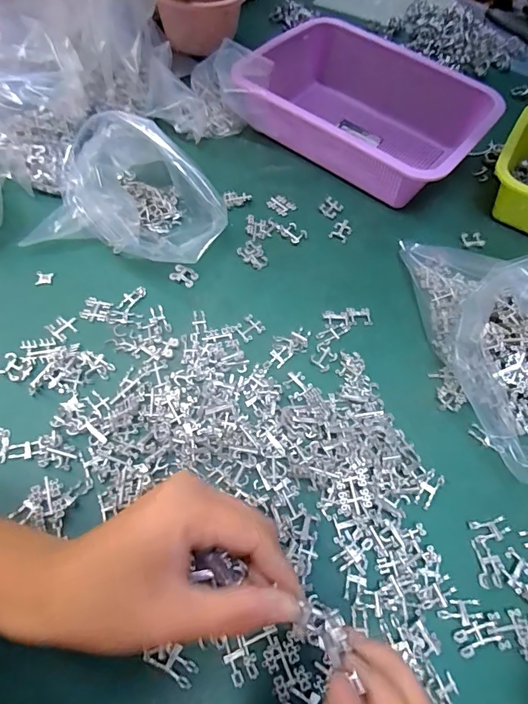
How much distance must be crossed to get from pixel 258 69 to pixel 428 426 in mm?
465

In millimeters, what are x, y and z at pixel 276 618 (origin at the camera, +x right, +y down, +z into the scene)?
(5, 109, 187)

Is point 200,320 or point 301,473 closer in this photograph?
point 301,473

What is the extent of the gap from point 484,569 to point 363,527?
0.098m

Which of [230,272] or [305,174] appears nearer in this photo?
[230,272]

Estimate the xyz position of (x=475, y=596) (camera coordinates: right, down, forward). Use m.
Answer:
(0.161, 0.185, 0.349)

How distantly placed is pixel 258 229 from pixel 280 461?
0.274 meters

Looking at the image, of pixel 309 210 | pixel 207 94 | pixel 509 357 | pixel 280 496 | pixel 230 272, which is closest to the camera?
pixel 280 496

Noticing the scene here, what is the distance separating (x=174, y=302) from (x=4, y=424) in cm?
19.4

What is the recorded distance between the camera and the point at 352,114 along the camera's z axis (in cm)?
62.5

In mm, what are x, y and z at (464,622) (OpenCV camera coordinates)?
(147, 198, 339)

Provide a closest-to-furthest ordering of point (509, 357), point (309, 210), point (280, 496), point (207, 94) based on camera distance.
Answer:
point (280, 496) → point (509, 357) → point (309, 210) → point (207, 94)

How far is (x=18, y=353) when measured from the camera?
0.413 meters

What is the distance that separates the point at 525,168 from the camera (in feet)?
1.925

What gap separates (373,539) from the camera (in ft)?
1.167

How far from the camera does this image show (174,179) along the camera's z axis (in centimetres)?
51.6

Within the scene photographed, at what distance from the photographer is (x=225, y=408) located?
398mm

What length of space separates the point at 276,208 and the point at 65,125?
293 mm

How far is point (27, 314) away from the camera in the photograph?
44.6 cm

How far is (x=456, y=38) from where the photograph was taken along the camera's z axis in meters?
0.721

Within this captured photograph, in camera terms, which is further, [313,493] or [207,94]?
[207,94]

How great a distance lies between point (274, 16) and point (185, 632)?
0.888 meters

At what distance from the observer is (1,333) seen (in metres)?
0.432
